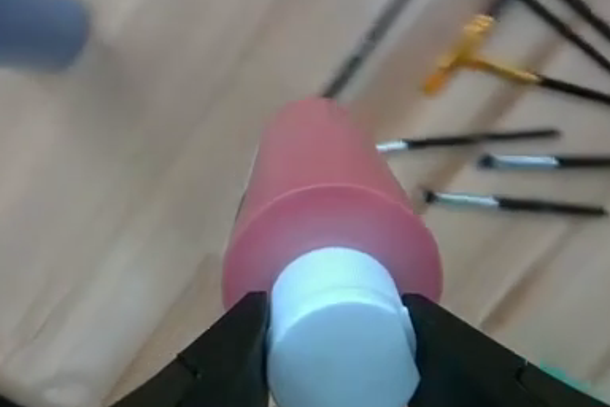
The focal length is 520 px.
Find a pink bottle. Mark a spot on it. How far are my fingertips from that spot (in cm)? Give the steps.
Where the fingertips would meet: at (337, 328), depth ~ 11.0 cm
Pink bottle: at (334, 247), depth ~ 10.6 cm
Forward = object depth - fingertip depth = 10.6 - 11.0 = -0.4 cm
Right of the fingertips ~ -0.1 cm
Down from the fingertips ~ -1.7 cm
Distance = sqrt(forward**2 + right**2 + down**2) = sqrt((-0.4)**2 + (-0.1)**2 + (-1.7)**2) = 1.7 cm
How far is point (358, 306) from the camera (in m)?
0.084
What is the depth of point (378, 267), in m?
0.099
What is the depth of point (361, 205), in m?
0.105
